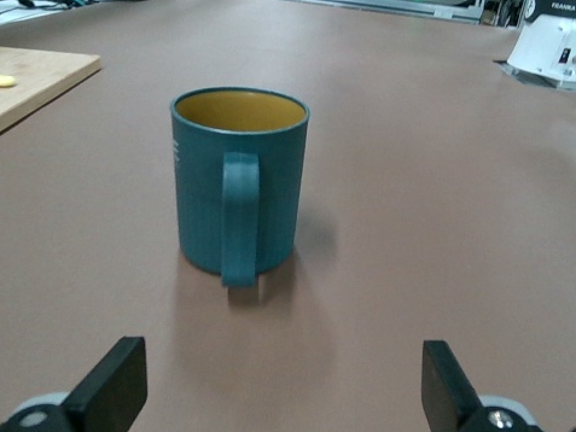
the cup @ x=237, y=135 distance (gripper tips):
0.116 m
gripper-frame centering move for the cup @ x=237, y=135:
0.030 m left / 0.073 m up
